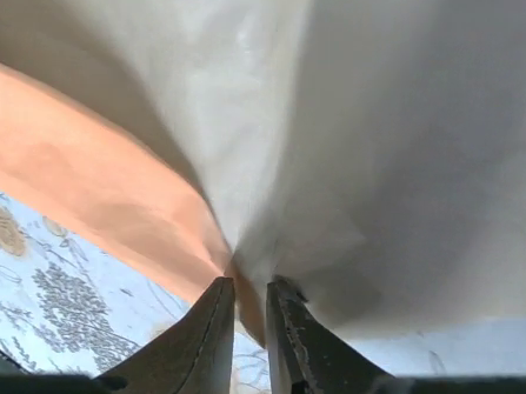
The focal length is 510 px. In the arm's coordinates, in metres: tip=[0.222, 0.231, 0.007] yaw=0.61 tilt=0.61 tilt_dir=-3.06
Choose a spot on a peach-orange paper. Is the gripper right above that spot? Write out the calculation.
Peach-orange paper: pixel (30, 140)
Going straight down, the gripper lands at: (258, 280)
Offset right in the picture ~ -0.087 m
Offset up in the picture ~ 0.027 m
Picture right, in the arm's axes = (cos(yaw), sin(yaw)) = (cos(0.61), sin(0.61)) = (0.820, 0.573)
Picture up, in the arm's axes = (-sin(yaw), cos(yaw)) = (-0.573, 0.820)
Move = offset right * picture right + offset up * picture up = -0.087 * (0.820, 0.573) + 0.027 * (-0.573, 0.820) = (-0.087, -0.028) m
Target = tip + move = (0.222, 0.231) + (-0.087, -0.028) = (0.135, 0.203) m
Length of the move = sqrt((-0.087)**2 + (-0.028)**2) = 0.091 m
Lined up (within 0.02 m)? 0.091 >= 0.02, so no
